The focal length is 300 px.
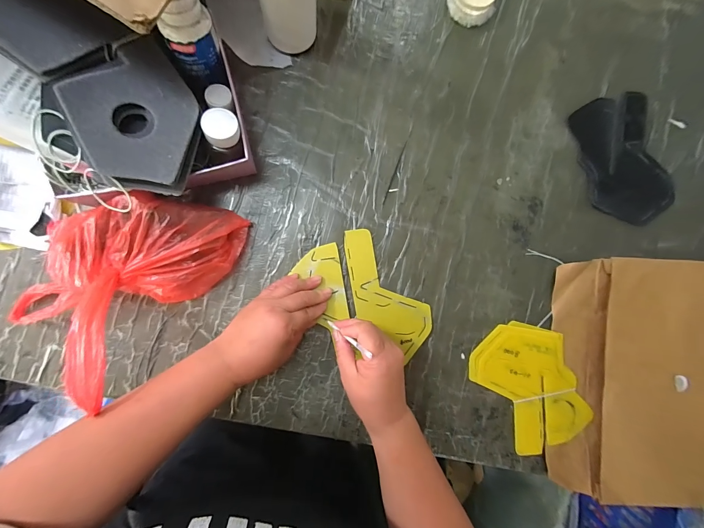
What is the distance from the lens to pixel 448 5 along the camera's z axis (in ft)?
1.331

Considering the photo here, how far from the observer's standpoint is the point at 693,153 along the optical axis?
1.454 ft

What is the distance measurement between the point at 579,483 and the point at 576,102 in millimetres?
542

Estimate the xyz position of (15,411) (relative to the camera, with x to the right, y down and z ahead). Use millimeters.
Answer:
(-825, 361, 736)

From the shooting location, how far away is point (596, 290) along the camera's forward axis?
43.4 centimetres

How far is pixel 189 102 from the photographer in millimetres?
308

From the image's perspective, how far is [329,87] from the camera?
1.311 feet

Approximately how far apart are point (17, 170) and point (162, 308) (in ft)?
0.715

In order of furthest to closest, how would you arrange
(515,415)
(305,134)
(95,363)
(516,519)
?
1. (516,519)
2. (515,415)
3. (305,134)
4. (95,363)

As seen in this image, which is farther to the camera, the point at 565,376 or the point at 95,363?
the point at 565,376

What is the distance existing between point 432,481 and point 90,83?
1.710 feet

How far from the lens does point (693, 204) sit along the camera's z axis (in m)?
0.435

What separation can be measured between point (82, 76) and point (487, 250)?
49.1 cm

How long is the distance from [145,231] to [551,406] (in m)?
0.574

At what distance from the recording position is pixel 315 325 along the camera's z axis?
1.309 feet

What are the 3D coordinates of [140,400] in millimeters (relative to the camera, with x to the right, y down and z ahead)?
(-200, 129, 283)

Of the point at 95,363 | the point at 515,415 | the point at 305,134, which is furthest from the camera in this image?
the point at 515,415

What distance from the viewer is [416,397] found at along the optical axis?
41.6 centimetres

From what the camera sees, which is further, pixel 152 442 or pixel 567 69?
pixel 567 69

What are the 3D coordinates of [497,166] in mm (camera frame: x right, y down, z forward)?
(207, -138, 425)

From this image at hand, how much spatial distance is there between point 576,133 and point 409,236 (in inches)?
11.23

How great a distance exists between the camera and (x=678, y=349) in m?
0.425
